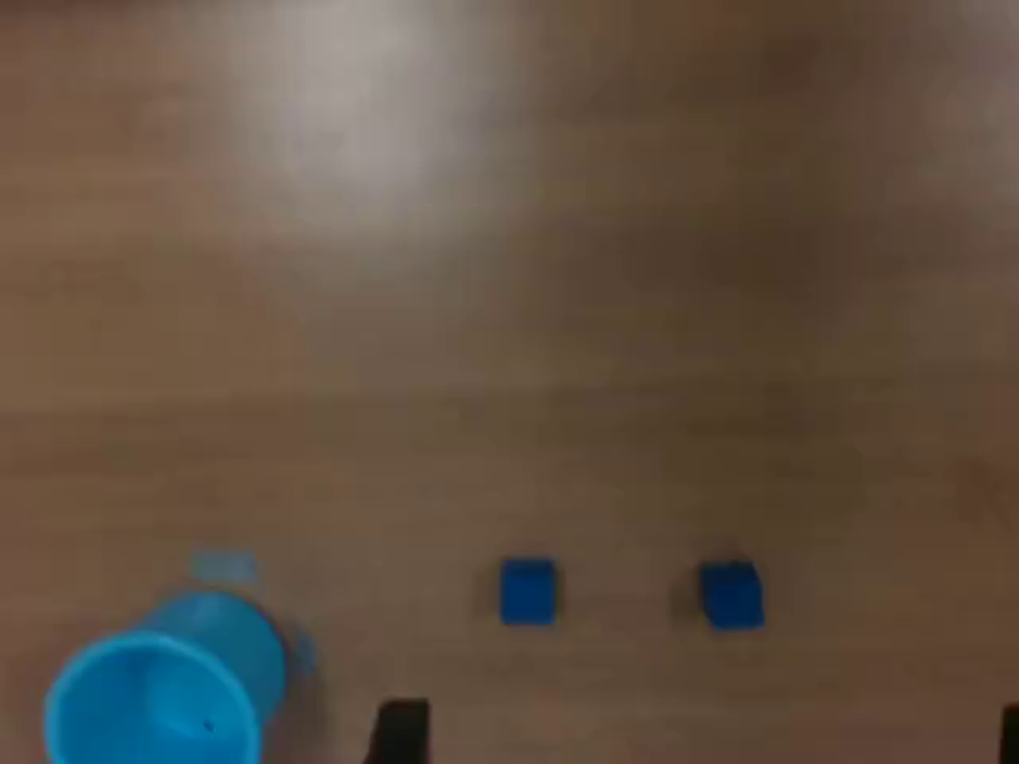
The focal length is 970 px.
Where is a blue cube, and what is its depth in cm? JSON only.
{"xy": [529, 576], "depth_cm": 47.5}
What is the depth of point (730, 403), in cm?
47.6
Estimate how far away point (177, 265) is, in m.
0.482
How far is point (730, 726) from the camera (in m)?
0.507
